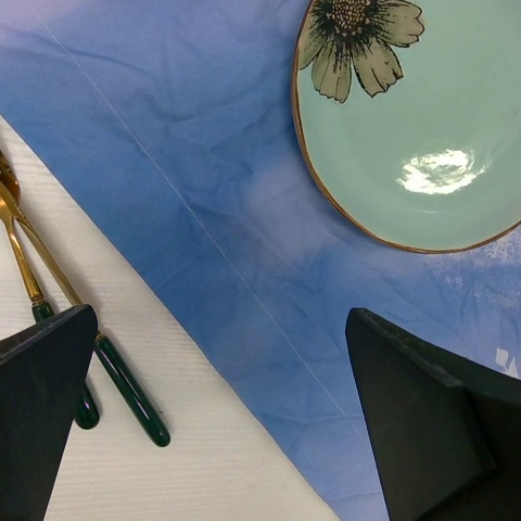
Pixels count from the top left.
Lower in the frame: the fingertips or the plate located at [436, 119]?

the fingertips

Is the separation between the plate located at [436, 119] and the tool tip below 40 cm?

yes

